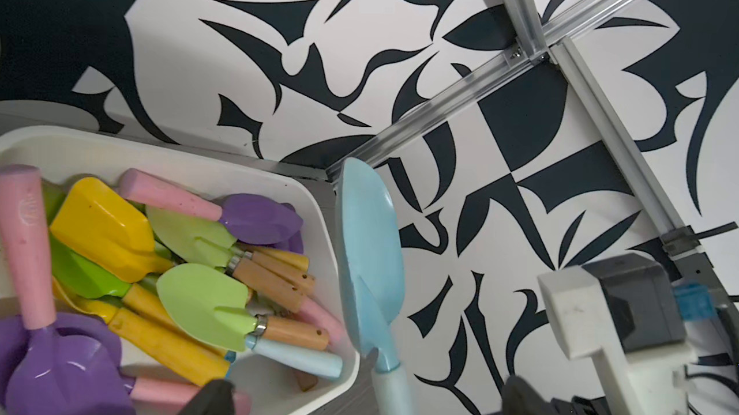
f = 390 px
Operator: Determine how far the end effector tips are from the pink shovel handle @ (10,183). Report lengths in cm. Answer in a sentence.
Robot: The straight-line distance between the gripper tips and the pink shovel handle @ (10,183) is 26.3 cm.
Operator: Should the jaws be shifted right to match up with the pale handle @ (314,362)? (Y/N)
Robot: N
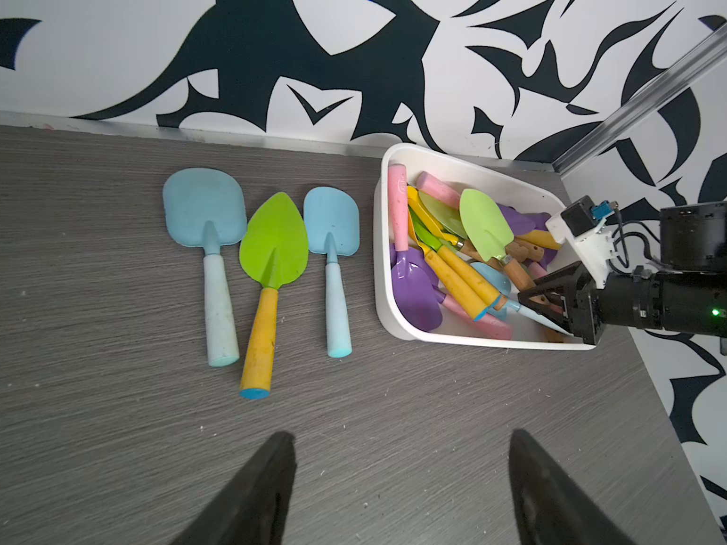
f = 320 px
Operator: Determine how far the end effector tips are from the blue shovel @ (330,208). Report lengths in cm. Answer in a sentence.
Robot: The straight-line distance between the gripper tips and the blue shovel @ (330,208) is 34.4 cm.
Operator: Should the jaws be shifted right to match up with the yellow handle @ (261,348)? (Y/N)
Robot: N
